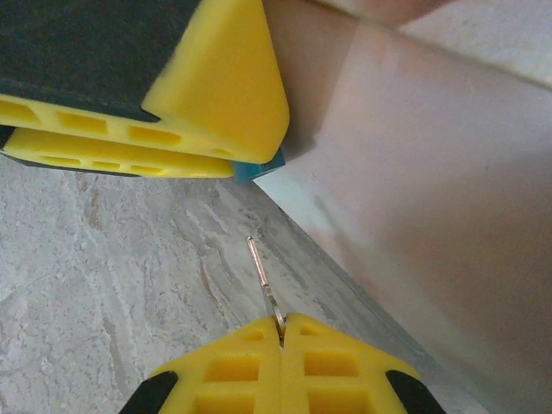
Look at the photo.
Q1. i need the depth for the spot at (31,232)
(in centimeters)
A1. Roughly 22.2 centimeters.

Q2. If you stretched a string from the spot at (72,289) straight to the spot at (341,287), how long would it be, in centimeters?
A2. ~15.4 centimeters

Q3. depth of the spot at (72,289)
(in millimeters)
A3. I'd estimate 194 millimeters.

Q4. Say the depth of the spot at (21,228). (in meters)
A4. 0.226 meters from the camera.

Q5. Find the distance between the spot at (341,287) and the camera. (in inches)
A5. Its depth is about 6.5 inches.

